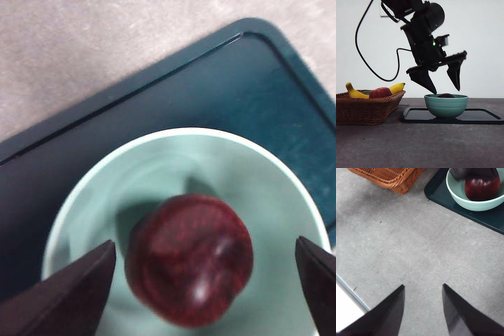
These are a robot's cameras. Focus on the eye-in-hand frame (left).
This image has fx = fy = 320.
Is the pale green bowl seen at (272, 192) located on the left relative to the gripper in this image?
no

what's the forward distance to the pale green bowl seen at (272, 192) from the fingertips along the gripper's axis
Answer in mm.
45

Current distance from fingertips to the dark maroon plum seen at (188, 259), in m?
0.017

